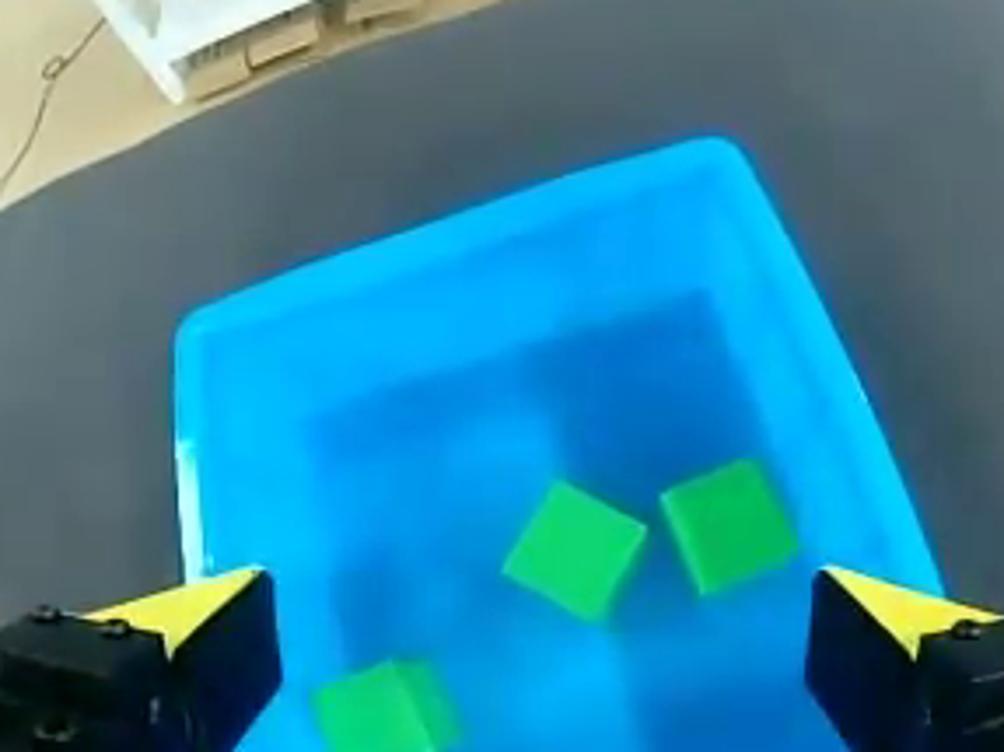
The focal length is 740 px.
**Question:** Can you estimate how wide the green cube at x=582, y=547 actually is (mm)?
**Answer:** I'd estimate 29 millimeters.

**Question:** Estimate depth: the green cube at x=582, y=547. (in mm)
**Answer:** It's roughly 190 millimeters from the lens.

